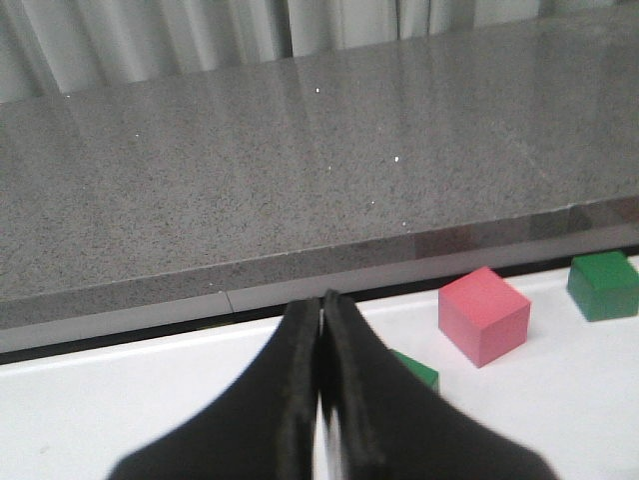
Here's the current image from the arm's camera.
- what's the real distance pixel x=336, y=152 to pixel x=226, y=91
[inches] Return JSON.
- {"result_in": 13.0}
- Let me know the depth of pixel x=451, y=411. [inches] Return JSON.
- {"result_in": 2.6}
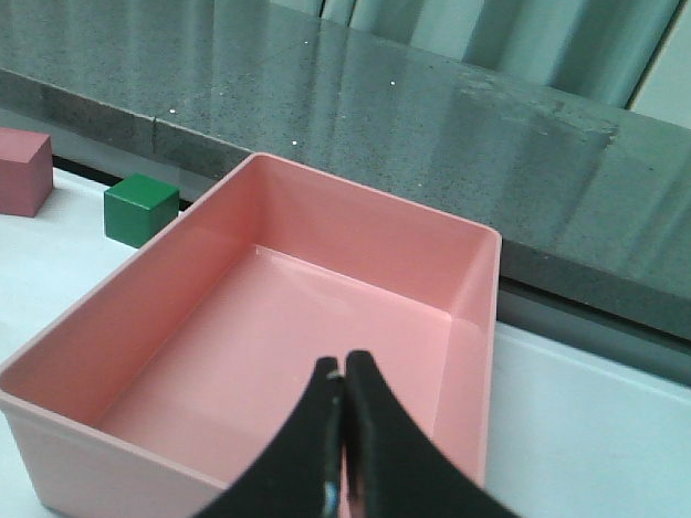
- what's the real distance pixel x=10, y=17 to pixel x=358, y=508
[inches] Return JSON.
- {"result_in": 31.8}
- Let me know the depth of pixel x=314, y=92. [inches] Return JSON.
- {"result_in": 27.6}
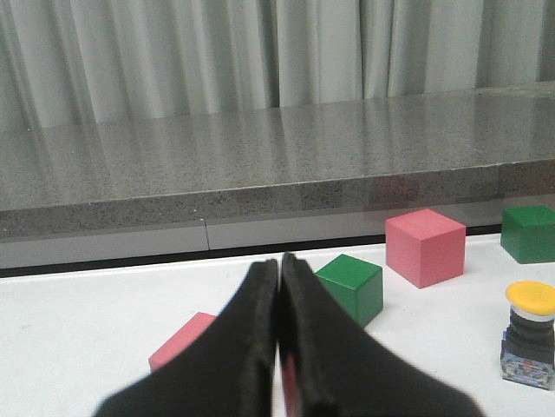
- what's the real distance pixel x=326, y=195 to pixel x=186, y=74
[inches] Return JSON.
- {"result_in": 27.7}
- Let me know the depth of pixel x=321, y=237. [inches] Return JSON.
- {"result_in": 22.3}
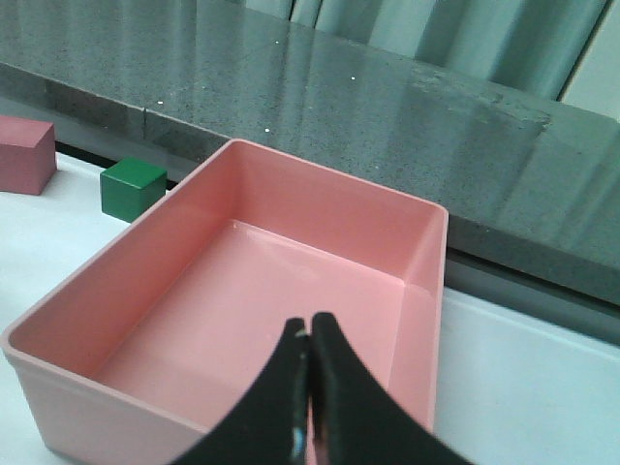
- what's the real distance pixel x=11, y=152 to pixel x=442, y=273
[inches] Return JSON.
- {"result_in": 17.1}
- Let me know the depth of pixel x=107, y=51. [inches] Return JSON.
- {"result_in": 25.6}
